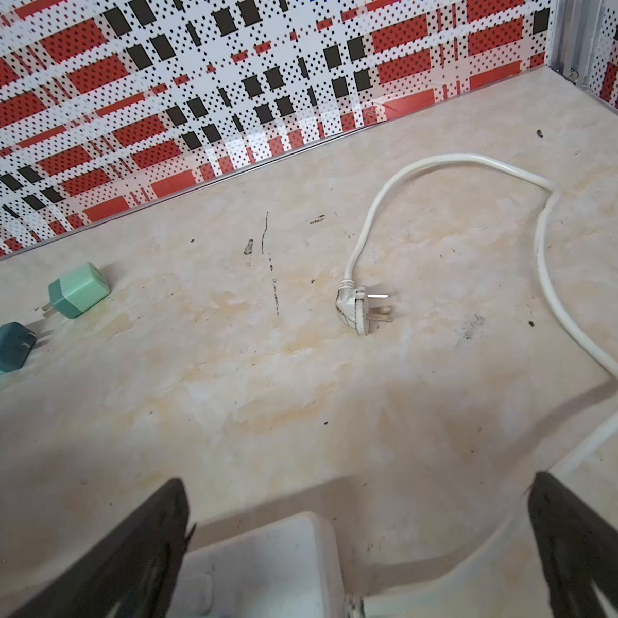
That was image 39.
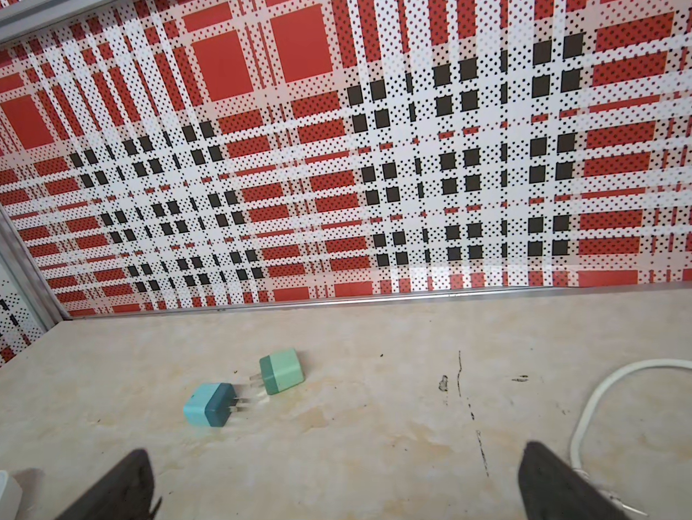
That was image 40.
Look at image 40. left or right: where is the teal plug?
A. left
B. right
A

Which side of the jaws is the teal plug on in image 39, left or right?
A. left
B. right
A

